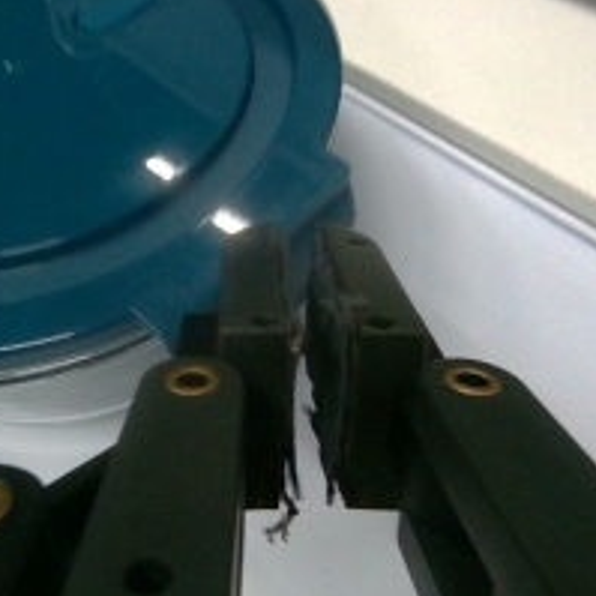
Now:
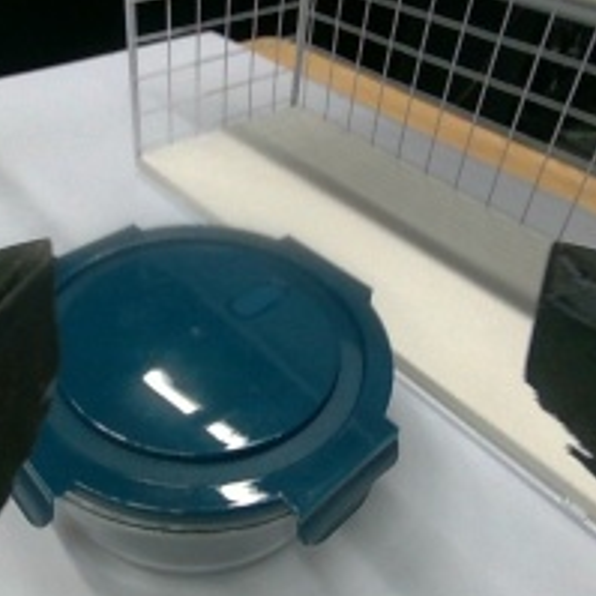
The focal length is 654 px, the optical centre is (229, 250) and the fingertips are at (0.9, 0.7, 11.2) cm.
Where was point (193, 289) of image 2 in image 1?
[16, 5]
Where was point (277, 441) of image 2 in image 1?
[145, 207]
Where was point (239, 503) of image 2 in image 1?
[59, 329]
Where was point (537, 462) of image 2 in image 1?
[592, 204]
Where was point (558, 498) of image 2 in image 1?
out of view
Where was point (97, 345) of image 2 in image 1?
out of view
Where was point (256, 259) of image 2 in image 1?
out of view
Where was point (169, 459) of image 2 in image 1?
out of view
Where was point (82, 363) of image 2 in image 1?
out of view
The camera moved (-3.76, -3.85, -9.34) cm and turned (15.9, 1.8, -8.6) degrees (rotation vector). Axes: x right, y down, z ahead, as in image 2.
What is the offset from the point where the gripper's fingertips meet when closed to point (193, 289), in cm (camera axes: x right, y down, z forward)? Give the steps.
Match in image 1: (16, 5)
Lens distortion: small
Without the rotation = (16, 5) rotated by (-15.9, -1.8, 8.6) degrees = (32, 167)
Disparity in x = 32 - 193 = -161 px
Pixels from centre = 32 - 229 = -197 px
Depth = (focal length * move right - pixels from centre * move ahead) / disparity = (654 * (-3.76) - (-197) * (-9.34)) / (-161) = (-2459.04 - 1839.98) / (-161) = -4299.02 / (-161) = 26.7 cm
Right of the camera = (x - centre x) * depth / focal length = (193 - 229) * 26.7 / 654 = -1.5 cm
Down from the camera = (y - centre y) * depth / focal length = (289 - 250) * 26.7 / 654 = 1.6 cm
From the fingertips = (right, down, depth) - fingertips = (-1.5, 1.6, 26.7) - (0.9, 0.7, 11.2) = (-2.4, 0.9, 15.5) cm
Between the fingers? no
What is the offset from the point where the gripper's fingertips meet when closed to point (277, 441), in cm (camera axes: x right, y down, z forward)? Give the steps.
Match in image 1: (145, 207)
Lens distortion: small
Without the rotation = (145, 207) rotated by (-15.9, -1.8, 8.6) degrees = (116, 376)
Disparity in x = 116 - 277 = -161 px
Pixels from centre = 116 - 229 = -113 px
Depth = (focal length * move right - pixels from centre * move ahead) / disparity = (654 * (-3.76) - (-113) * (-9.34)) / (-161) = (-2459.04 - 1055.42) / (-161) = -3514.46 / (-161) = 21.8 cm
Right of the camera = (x - centre x) * depth / focal length = (277 - 229) * 21.8 / 654 = 1.6 cm
Down from the camera = (y - centre y) * depth / focal length = (441 - 250) * 21.8 / 654 = 6.4 cm
From the fingertips = (right, down, depth) - fingertips = (1.6, 6.4, 21.8) - (0.9, 0.7, 11.2) = (0.7, 5.7, 10.6) cm
Between the fingers? no
